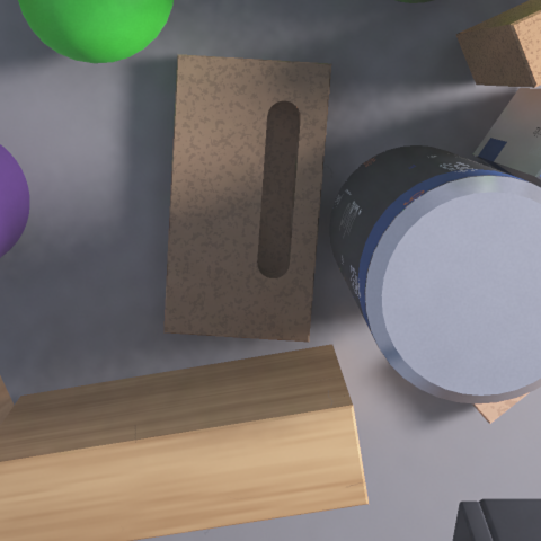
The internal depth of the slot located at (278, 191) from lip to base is 1.4 cm.
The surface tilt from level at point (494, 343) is 0°.
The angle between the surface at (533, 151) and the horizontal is 90°.
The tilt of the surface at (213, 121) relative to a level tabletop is 0°.
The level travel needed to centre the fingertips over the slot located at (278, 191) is 2.7 cm.
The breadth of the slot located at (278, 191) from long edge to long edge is 1.3 cm.
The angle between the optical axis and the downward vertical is 12°.
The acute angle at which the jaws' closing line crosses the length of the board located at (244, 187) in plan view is 87°.
